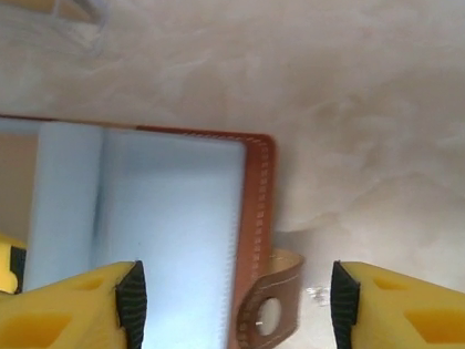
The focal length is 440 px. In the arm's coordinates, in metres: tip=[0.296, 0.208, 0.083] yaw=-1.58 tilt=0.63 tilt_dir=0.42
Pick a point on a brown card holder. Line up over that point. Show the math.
Brown card holder: at (269, 271)
Going straight down, the gripper lands at: (294, 233)
Error right in the image ≈ -0.007 m
Error up in the image ≈ -0.012 m
Image right, in the arm's axes = (cos(yaw), sin(yaw)) = (cos(-1.58), sin(-1.58)) = (-0.009, -1.000)
Image up, in the arm's axes = (-sin(yaw), cos(yaw)) = (1.000, -0.009)
Move = error right × image right + error up × image up = -0.007 × (-0.009, -1.000) + (-0.012) × (1.000, -0.009) = (-0.012, 0.007) m
New position = tip + move = (0.296, 0.208) + (-0.012, 0.007) = (0.284, 0.215) m
Length of the move = √((-0.012)² + 0.007²) = 0.014 m
Lined up before moving (within 0.02 m)? 0.014 < 0.02, so yes
